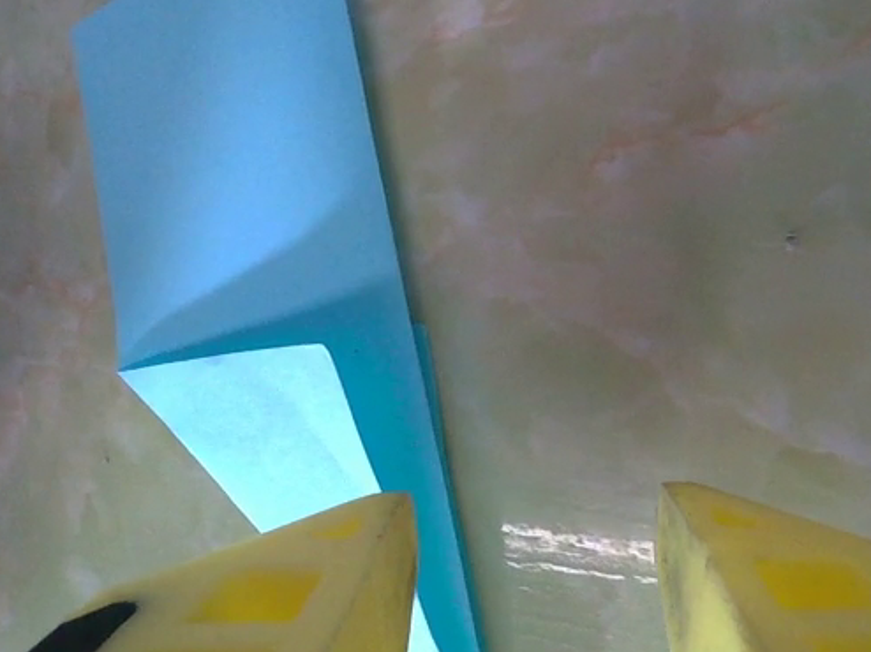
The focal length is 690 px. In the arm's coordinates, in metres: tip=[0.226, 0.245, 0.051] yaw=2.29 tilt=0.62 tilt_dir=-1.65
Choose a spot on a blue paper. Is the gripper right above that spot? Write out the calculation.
Blue paper: pixel (247, 224)
Where the gripper would land: (628, 442)
Error right in the image: about -0.093 m
Error up in the image: about 0.044 m
Image right, in the arm's axes = (cos(yaw), sin(yaw)) = (cos(2.29), sin(2.29)) = (-0.659, 0.752)
Image up, in the arm's axes = (-sin(yaw), cos(yaw)) = (-0.752, -0.659)
Move = error right * image right + error up * image up = -0.093 * (-0.659, 0.752) + 0.044 * (-0.752, -0.659) = (0.028, -0.099) m
Goal = tip + move = (0.226, 0.245) + (0.028, -0.099) = (0.254, 0.146) m
Length of the move = sqrt(0.028^2 + (-0.099)^2) = 0.103 m
Lined up (within 0.02 m)? 0.103 >= 0.02, so no
